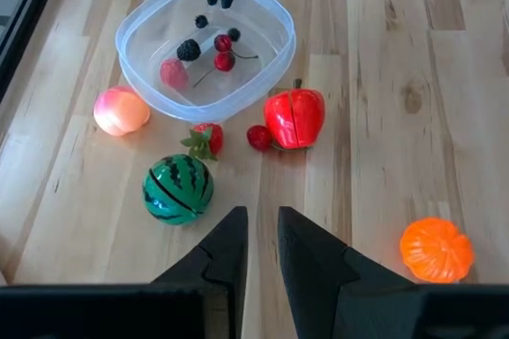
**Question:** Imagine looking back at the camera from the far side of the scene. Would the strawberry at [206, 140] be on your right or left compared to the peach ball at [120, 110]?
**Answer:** Left.

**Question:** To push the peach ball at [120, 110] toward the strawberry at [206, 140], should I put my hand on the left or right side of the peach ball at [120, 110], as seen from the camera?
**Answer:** Left.

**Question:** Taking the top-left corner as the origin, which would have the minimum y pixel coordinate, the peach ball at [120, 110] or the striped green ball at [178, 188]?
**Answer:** The peach ball.

